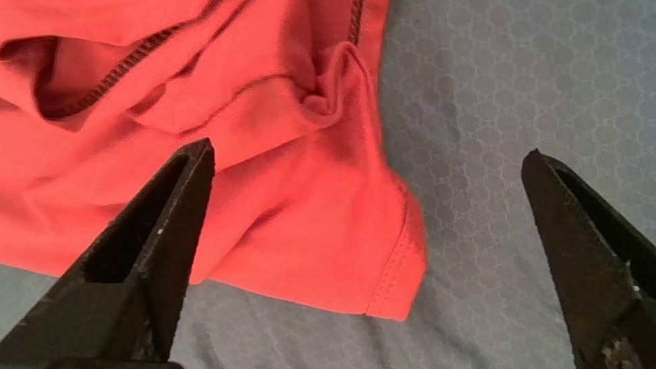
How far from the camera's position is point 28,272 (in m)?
0.270

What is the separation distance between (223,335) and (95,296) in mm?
171

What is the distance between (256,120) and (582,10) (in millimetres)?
108

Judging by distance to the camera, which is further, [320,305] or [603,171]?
[320,305]

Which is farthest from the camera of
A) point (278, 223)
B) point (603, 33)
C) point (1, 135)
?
point (1, 135)

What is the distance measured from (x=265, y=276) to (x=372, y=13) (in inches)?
4.25

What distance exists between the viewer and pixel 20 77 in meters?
0.168

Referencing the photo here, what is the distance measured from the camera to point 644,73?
13.4cm

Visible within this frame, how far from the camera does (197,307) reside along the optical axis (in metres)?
0.224

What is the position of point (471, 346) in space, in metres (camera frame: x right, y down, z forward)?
(0.059, 0.066, 0.181)

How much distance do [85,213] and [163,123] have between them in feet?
0.226

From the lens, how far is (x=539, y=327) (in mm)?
168

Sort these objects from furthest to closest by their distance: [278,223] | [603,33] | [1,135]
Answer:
1. [1,135]
2. [278,223]
3. [603,33]

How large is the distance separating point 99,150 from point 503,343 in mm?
187

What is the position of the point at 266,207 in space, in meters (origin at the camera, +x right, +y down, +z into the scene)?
(-0.023, 0.009, 0.166)

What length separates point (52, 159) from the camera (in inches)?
7.92

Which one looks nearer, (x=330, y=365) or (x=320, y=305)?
(x=320, y=305)

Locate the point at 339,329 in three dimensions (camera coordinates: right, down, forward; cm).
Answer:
(0.5, 6.4, 19.4)

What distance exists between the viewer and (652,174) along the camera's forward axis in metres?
0.142

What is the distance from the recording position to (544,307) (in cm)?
16.5

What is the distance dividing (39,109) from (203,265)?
0.090 m

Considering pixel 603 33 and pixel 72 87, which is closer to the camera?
pixel 603 33

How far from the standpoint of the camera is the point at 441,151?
0.159 m
